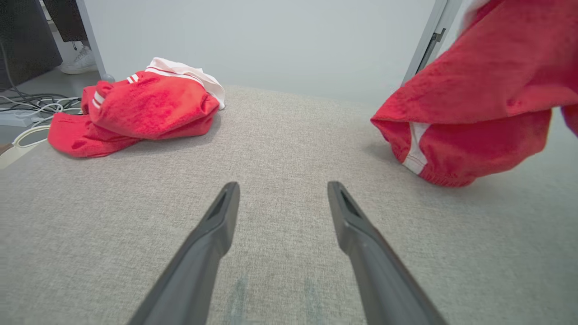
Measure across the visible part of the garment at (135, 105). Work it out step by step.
Physical size ≈ 20.7 cm
Edge pixels: (51, 123), (221, 87)
Size in the image = √((221 - 51)² + (123 - 87)²) = 174 px
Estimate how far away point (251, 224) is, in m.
0.18
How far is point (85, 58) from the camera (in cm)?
125.3
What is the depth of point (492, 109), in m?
0.17
